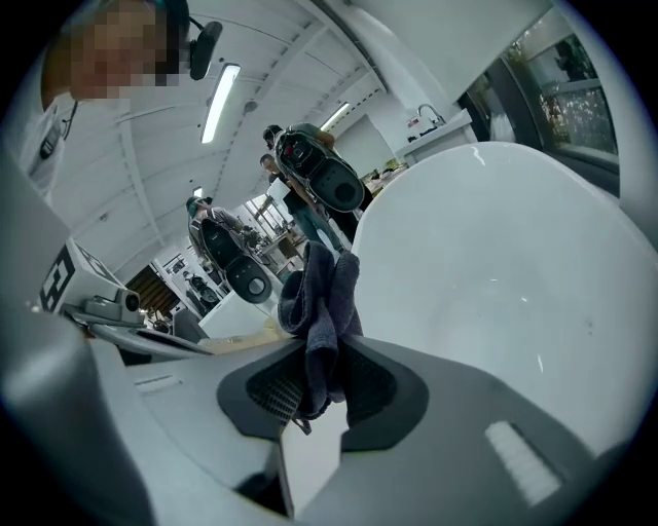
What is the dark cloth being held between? The dark cloth is held between the jaws of the gripper.
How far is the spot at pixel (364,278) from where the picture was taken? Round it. ~0.45 m
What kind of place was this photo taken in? It is a bright indoor workspace with a white ceiling, strip lights and several people around.
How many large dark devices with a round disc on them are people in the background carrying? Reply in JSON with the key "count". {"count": 2}
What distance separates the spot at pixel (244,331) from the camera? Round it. ~1.69 m
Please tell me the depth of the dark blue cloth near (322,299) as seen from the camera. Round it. ~0.10 m
